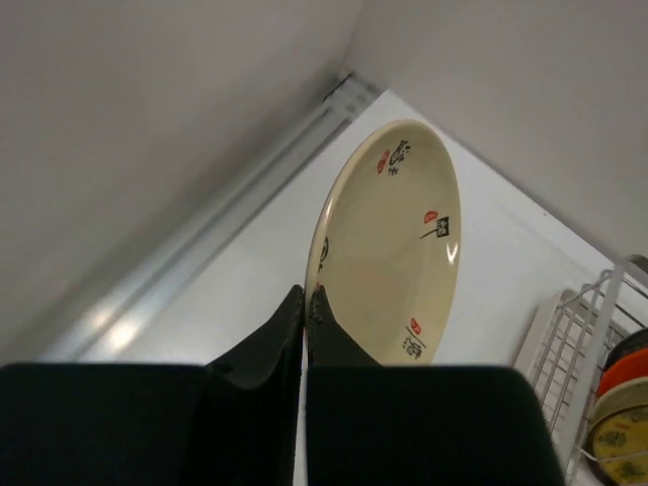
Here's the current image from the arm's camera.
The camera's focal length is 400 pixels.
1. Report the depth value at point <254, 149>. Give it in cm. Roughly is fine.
49 cm
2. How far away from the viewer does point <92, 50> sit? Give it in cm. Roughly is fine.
21 cm
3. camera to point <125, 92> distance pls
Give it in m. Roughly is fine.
0.25 m
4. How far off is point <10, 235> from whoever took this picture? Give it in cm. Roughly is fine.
25 cm
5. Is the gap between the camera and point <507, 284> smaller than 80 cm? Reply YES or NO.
YES
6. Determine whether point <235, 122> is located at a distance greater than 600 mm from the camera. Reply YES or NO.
NO
